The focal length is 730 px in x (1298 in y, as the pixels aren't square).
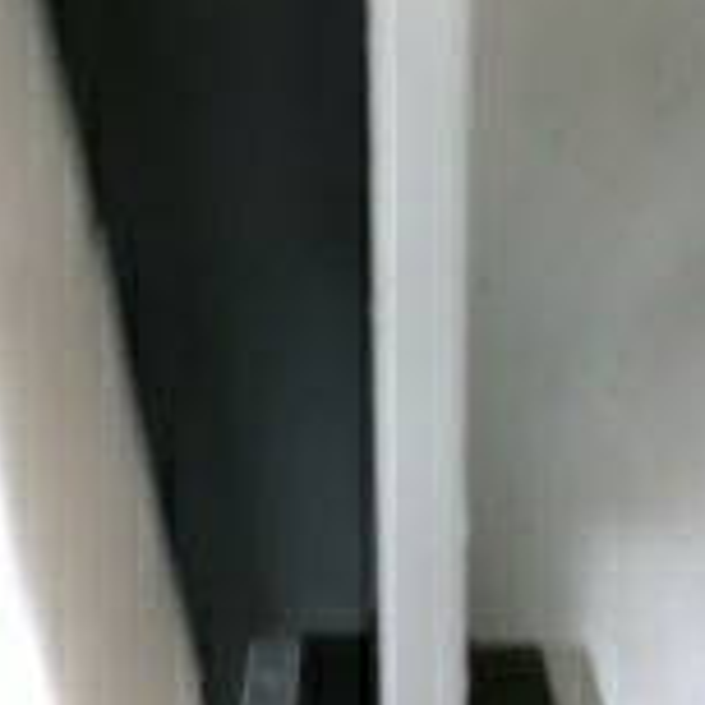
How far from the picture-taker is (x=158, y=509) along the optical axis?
12.7 cm

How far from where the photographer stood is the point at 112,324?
0.118 meters

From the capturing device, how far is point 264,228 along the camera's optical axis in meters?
0.111

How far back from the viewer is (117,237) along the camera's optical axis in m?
0.118

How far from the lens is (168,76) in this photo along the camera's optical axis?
4.32 inches

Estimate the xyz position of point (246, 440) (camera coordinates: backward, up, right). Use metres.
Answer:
(-0.121, -0.008, -0.018)

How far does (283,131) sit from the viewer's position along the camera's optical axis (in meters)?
0.107

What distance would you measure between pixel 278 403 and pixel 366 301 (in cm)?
1.8

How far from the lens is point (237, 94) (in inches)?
4.22

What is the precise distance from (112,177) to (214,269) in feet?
0.060

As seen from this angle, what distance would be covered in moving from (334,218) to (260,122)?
0.044ft

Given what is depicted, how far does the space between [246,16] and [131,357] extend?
3.9 cm

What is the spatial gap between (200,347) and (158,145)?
19mm

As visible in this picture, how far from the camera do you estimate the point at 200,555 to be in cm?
12.9

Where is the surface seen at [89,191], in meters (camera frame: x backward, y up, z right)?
(-0.114, 0.014, -0.041)

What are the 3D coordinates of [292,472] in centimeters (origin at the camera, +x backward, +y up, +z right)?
(-12.1, -1.1, -1.0)

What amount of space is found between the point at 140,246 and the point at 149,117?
0.040 feet

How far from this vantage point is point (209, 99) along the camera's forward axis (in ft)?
0.356
